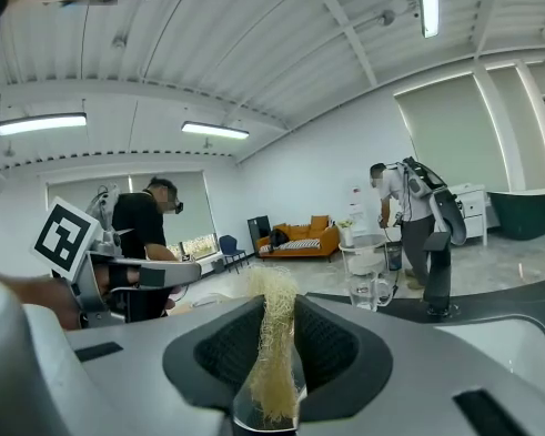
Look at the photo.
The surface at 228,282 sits 296 centimetres from the camera.
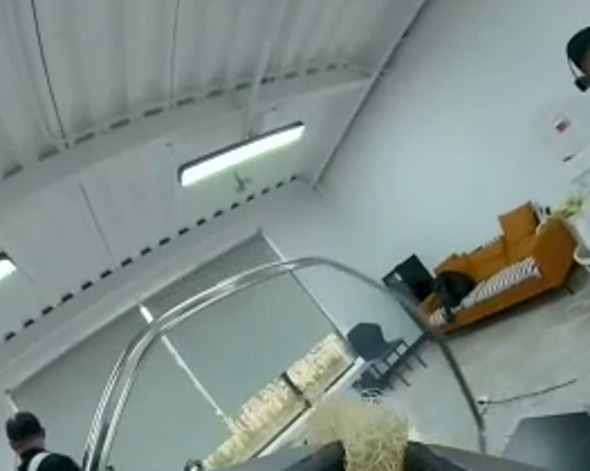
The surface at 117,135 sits 216 centimetres from the camera.
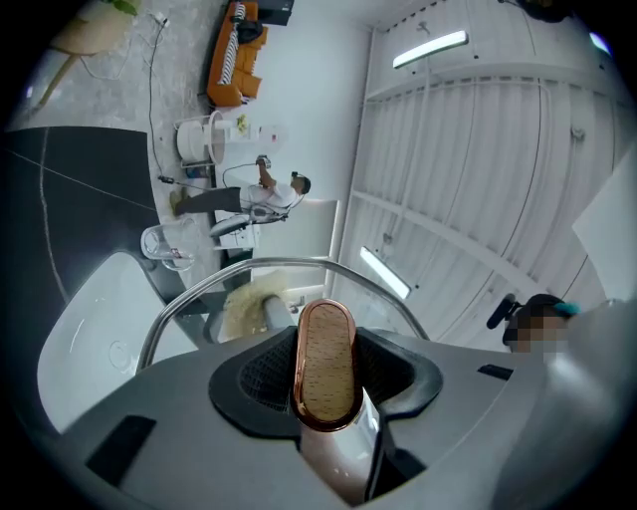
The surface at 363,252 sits 256 centimetres from the camera.
